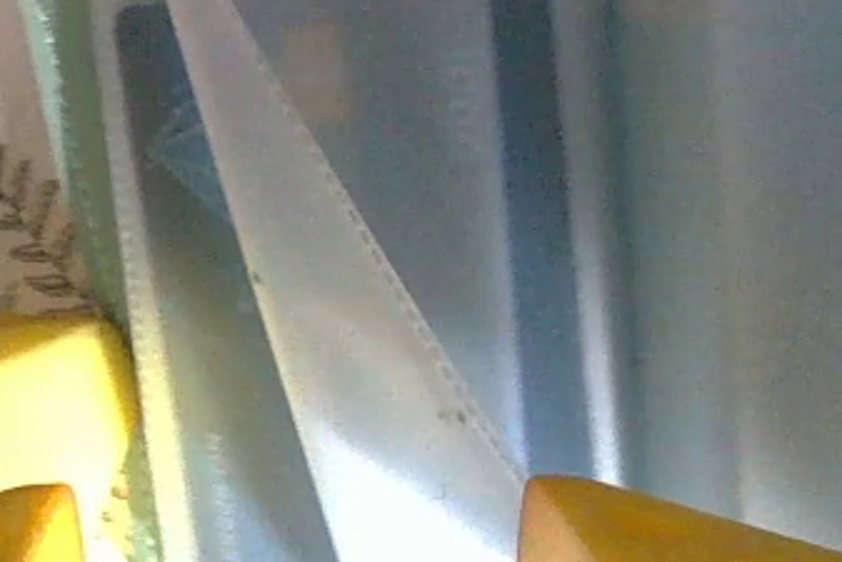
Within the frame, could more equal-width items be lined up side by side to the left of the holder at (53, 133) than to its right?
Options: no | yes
no
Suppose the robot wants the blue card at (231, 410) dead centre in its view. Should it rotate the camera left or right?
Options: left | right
left
